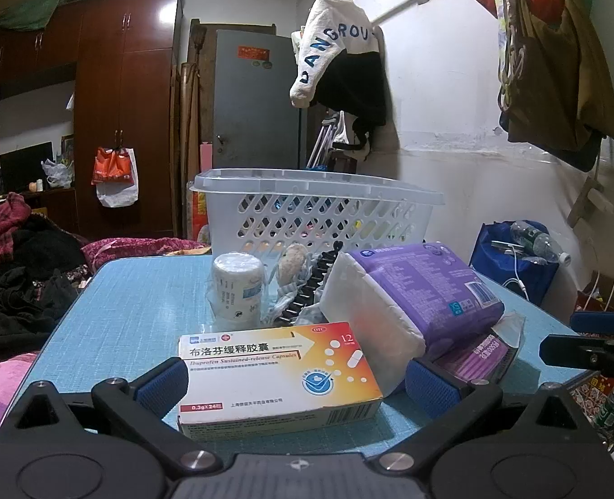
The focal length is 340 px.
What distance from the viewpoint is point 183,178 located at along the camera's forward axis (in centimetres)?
252.4

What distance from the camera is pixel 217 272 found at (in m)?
0.249

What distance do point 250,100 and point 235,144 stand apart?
38.7 centimetres

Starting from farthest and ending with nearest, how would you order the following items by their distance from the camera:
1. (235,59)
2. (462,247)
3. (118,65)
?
(235,59)
(118,65)
(462,247)

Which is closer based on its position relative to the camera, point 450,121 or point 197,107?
point 450,121

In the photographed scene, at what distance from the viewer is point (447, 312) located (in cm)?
20.4

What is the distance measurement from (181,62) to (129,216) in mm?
1409

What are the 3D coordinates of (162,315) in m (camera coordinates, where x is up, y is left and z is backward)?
(-0.062, 0.140, -0.299)

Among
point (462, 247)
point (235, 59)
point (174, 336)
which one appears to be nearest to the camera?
point (174, 336)

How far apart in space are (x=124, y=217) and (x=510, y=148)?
2.384 m

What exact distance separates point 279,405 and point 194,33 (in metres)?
3.150

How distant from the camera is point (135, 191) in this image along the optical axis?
215.2 centimetres

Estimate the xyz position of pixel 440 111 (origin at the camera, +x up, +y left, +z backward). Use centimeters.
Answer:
(52.1, -49.2, -110.8)

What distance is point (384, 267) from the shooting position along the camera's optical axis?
226mm

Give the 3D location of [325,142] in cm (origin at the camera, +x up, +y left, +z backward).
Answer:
(65.2, -11.5, -197.0)

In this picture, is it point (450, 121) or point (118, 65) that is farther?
point (118, 65)

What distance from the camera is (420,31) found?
1118 millimetres

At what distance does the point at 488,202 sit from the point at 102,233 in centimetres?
243.5

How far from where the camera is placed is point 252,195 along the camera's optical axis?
0.320m

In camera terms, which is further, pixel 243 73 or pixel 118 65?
pixel 243 73

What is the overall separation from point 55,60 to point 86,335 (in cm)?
269.1

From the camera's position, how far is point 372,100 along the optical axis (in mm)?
1403

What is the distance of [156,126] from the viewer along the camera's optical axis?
6.985 ft
